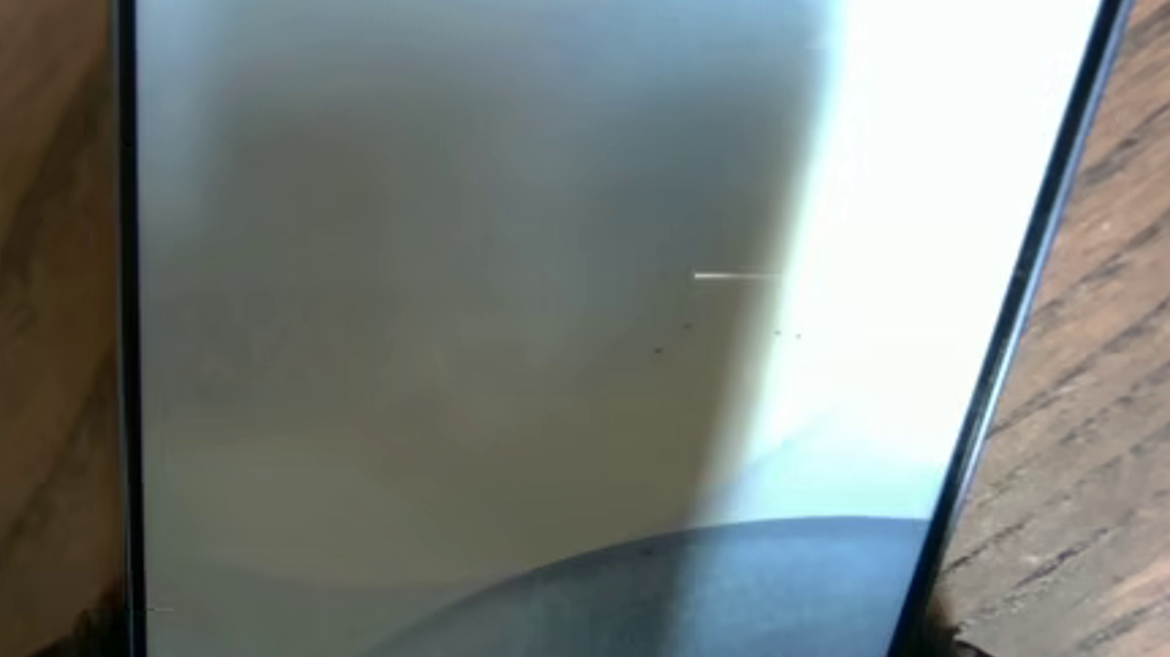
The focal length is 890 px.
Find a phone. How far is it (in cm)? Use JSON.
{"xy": [604, 145], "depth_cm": 6.5}
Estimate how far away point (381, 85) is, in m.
0.064
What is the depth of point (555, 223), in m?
0.067
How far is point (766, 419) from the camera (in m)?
0.073
